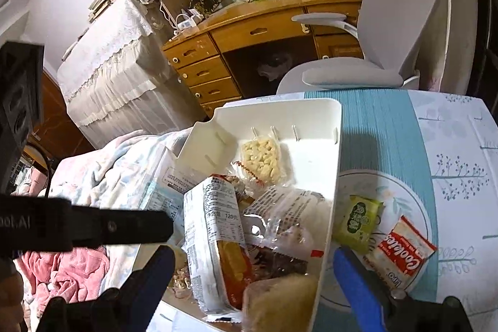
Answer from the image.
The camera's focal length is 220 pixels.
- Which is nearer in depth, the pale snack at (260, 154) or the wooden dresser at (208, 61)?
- It looks like the pale snack is nearer.
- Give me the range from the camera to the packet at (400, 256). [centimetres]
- Looks like 21.3 centimetres.
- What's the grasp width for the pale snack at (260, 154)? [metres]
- Close to 0.059 metres.
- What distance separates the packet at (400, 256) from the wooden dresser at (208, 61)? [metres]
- My estimate is 1.216 metres.
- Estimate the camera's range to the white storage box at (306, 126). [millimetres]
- 342 millimetres from the camera.
